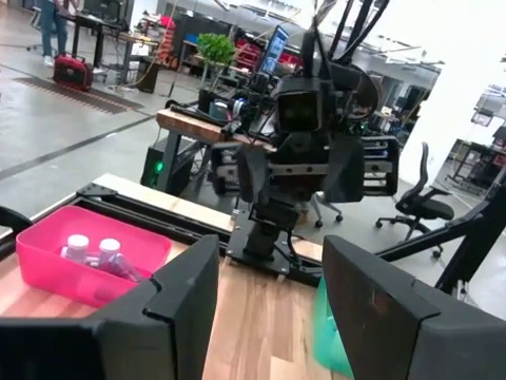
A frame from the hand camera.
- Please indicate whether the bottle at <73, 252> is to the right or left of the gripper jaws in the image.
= left
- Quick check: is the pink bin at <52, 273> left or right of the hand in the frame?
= left
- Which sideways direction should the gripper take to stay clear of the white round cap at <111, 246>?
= right
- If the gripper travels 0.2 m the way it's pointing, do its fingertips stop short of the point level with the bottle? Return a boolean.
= true
